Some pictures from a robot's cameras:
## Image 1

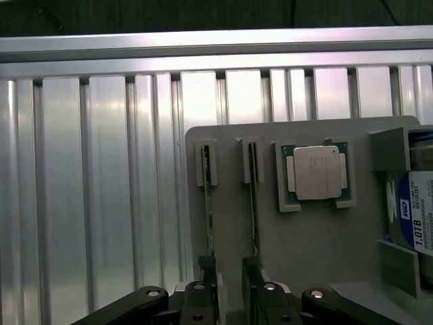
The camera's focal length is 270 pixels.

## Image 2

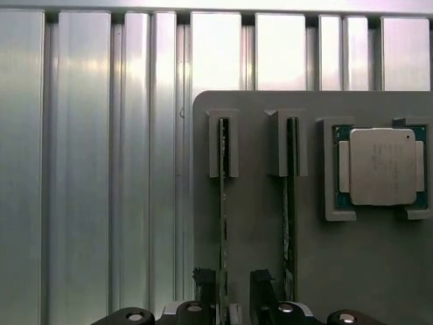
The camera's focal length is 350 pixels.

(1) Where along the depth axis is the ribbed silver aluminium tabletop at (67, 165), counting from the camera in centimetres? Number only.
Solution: 20.5
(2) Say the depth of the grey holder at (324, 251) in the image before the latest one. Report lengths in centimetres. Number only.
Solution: 22.6
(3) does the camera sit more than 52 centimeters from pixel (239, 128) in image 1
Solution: Nope.
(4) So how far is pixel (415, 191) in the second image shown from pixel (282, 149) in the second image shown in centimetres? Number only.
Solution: 8.1
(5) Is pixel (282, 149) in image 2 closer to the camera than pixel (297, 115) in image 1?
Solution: Yep.
